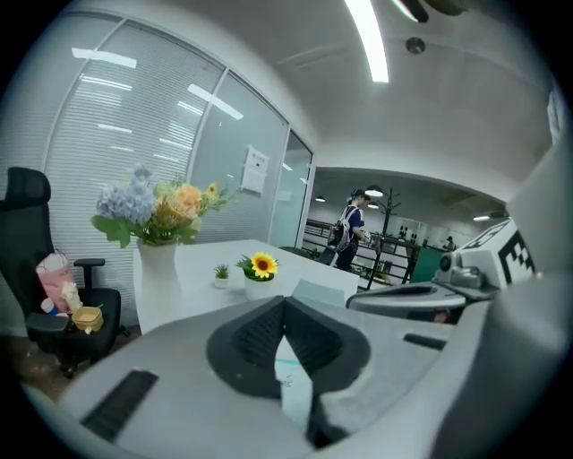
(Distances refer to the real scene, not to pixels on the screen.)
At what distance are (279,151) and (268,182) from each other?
467 millimetres

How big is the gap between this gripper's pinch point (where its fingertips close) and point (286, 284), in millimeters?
522

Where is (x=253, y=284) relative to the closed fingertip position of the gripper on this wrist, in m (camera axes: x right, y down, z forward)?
(-0.110, 0.125, 0.300)

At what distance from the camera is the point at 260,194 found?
5.155 feet

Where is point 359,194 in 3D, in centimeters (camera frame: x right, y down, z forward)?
(104.5, -48.5, 174.7)

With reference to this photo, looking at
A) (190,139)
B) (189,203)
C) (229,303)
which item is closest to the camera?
(189,203)

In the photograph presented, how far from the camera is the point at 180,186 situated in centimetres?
17.1

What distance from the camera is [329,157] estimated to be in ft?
8.10

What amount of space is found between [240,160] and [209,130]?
409mm

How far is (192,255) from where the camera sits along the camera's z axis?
0.67m

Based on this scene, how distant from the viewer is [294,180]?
2198 millimetres

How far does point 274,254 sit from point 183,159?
3.288 ft

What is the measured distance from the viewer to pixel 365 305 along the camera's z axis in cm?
9.6

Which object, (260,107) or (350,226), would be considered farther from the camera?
(350,226)

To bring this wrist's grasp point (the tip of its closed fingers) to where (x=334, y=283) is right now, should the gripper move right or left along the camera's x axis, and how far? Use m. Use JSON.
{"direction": "right", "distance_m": 0.249}

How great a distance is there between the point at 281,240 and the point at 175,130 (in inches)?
77.21

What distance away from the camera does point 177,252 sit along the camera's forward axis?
0.66 m

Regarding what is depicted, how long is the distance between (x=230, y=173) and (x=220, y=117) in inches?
20.47

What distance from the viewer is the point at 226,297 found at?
0.42m

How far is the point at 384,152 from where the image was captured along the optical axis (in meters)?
1.93

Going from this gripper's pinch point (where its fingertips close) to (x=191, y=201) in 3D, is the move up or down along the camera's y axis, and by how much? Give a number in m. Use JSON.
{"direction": "up", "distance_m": 0.094}

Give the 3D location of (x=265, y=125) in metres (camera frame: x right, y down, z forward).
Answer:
(-0.235, -1.215, 1.341)

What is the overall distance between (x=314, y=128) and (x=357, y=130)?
860 millimetres

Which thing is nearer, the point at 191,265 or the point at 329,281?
the point at 191,265

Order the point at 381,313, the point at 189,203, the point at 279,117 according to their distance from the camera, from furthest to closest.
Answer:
the point at 279,117 → the point at 189,203 → the point at 381,313

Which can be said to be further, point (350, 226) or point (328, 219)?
point (328, 219)

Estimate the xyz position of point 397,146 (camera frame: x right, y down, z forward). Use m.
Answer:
(1.992, -1.479, 1.785)
